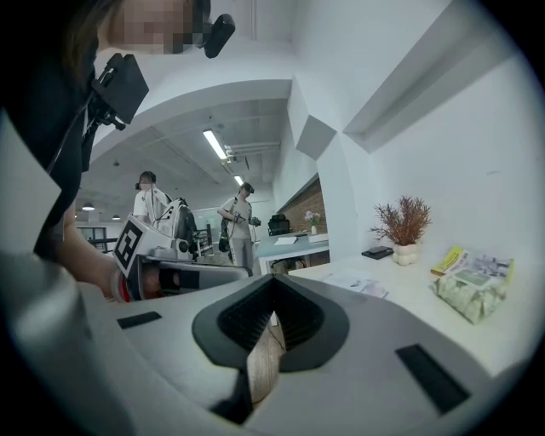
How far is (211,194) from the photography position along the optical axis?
4.372 meters

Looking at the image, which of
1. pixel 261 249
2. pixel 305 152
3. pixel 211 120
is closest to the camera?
pixel 305 152

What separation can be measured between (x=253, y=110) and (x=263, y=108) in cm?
20.1

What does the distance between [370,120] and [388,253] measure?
27.96 inches

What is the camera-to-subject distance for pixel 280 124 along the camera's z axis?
2.525 meters

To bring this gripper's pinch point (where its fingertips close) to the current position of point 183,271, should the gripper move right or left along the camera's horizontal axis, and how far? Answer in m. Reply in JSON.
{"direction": "left", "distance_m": 0.089}

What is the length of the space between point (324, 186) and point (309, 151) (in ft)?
1.070

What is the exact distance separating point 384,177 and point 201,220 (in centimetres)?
493.5

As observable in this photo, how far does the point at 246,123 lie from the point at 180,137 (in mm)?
1650

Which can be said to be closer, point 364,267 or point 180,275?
point 180,275

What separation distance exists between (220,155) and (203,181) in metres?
1.828

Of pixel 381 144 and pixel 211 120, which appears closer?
pixel 381 144

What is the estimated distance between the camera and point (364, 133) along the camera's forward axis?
25.20 inches

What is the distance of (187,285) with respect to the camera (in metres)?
0.107

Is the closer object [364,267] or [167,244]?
[167,244]

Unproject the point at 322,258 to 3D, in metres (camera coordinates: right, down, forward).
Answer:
(0.672, 0.633, 1.748)

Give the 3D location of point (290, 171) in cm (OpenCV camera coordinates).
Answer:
(28.0, -80.2, 231.5)

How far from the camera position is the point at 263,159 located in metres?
3.868

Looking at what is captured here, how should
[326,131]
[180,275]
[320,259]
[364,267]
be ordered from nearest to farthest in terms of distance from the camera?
[180,275] < [364,267] < [326,131] < [320,259]

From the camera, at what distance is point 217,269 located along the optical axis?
4.88 inches

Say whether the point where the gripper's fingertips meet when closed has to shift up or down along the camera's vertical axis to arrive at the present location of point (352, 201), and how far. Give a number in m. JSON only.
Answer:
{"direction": "up", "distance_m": 0.127}

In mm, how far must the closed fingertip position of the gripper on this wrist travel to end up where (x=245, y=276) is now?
40

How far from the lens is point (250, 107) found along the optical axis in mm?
2013

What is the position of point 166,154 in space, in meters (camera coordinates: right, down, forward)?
(-3.064, -1.689, 2.778)

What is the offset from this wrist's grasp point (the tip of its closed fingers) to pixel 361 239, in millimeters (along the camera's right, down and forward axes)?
(470, 82, 509)

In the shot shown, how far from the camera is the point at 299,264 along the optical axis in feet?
7.887

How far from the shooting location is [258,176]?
4653 millimetres
